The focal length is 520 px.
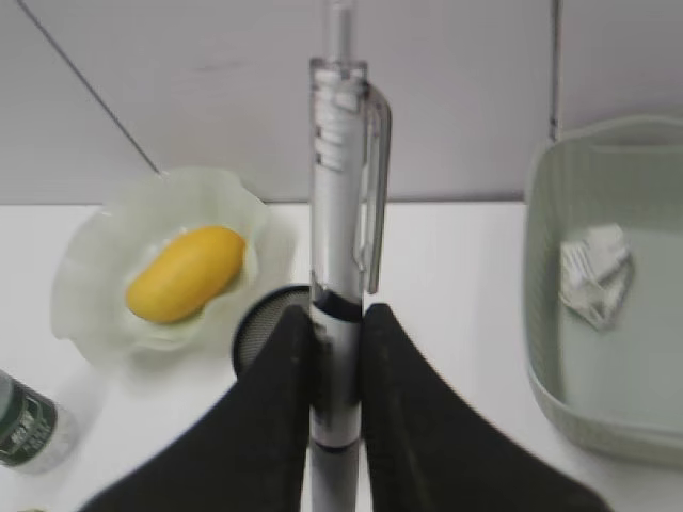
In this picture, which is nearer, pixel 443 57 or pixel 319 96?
pixel 319 96

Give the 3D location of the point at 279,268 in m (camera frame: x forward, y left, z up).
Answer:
(0.512, 0.063, -0.032)

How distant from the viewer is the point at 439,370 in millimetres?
396

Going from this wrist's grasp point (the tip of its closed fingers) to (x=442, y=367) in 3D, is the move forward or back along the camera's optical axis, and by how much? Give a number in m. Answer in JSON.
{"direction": "forward", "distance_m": 0.275}

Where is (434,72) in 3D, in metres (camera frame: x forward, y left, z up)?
(0.396, -0.069, 0.124)

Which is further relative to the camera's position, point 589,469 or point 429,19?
point 429,19

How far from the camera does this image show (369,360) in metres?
0.10

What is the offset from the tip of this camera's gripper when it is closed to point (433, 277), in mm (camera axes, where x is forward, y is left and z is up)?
(322, -78, -10)

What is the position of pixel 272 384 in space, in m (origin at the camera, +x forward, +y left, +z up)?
(0.084, 0.011, -0.024)

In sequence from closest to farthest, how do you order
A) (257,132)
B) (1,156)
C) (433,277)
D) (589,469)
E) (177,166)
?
(589,469) < (433,277) < (257,132) < (177,166) < (1,156)

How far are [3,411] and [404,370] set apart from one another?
16.98 inches

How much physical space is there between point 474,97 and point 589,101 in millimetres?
82

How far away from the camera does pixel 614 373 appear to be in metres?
0.37

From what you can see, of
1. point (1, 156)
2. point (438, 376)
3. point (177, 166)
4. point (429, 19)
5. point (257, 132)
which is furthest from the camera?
point (1, 156)

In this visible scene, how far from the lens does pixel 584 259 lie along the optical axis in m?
0.41

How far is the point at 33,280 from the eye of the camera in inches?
23.74

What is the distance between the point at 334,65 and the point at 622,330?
0.37m

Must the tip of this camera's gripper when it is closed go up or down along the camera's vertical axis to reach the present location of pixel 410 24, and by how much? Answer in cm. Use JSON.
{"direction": "up", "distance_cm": 17.4}

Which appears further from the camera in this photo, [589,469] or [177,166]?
[177,166]

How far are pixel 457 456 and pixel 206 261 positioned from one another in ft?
1.48

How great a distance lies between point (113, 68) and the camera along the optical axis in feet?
1.53

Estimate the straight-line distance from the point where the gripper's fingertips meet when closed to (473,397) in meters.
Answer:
0.29

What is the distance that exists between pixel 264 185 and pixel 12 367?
1.035ft

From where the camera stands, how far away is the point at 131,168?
1.915 ft

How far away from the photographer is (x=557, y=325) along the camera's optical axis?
0.40m

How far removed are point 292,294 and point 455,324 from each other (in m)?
0.13

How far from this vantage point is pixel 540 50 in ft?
1.19
